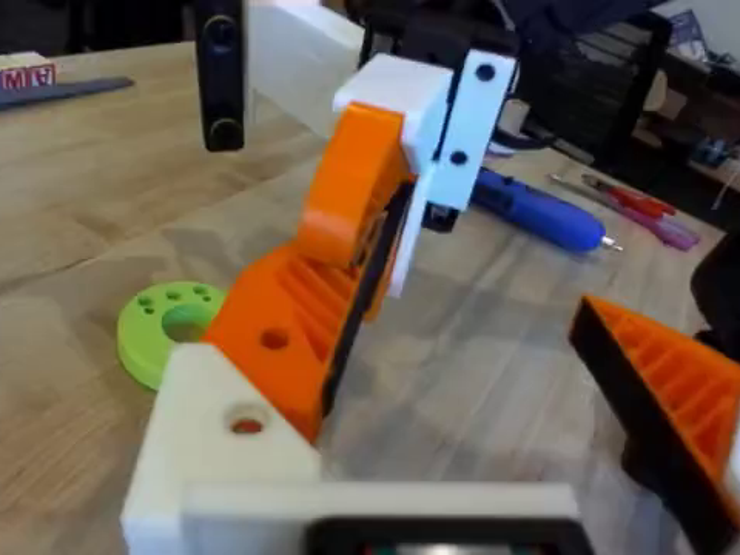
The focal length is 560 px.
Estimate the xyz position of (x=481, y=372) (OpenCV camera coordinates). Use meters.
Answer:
(0.084, 0.072, 0.436)

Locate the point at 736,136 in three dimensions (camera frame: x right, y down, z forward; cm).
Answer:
(112.4, -43.5, 185.2)

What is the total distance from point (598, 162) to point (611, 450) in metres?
1.482

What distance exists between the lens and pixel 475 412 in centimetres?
40.1

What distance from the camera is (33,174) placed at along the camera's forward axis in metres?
0.444

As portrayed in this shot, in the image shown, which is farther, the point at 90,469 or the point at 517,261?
the point at 517,261

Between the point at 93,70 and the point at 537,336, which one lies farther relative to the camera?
the point at 93,70

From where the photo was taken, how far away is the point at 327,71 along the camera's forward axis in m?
0.278

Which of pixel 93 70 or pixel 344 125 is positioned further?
pixel 93 70

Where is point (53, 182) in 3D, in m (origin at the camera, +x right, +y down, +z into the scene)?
(-0.263, -0.079, 0.445)

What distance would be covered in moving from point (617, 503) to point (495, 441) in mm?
84

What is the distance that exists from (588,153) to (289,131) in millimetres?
1318

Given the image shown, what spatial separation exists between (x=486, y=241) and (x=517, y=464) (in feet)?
0.931

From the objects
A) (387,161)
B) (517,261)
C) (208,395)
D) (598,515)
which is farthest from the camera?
(517,261)

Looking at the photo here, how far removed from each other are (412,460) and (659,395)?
0.771ft

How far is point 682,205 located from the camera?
172.8cm

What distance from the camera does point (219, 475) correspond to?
0.088 meters

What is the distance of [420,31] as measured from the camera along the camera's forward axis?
227mm

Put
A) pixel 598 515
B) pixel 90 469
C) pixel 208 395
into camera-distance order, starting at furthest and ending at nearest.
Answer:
pixel 598 515
pixel 90 469
pixel 208 395

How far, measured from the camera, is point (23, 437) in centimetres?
27.4

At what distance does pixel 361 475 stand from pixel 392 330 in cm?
13.7

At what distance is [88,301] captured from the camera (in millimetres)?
359

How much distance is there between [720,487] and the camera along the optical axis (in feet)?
0.365
